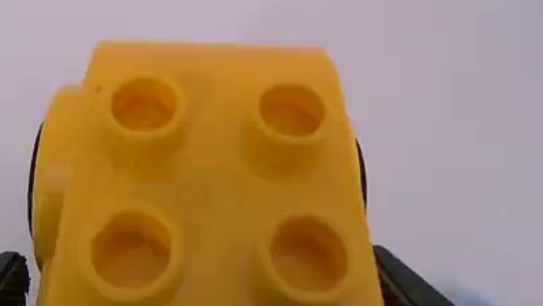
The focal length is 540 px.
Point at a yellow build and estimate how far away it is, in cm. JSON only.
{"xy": [202, 247], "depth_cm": 6.3}
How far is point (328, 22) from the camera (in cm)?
25.8
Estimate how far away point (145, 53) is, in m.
0.082
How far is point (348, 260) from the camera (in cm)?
6.3
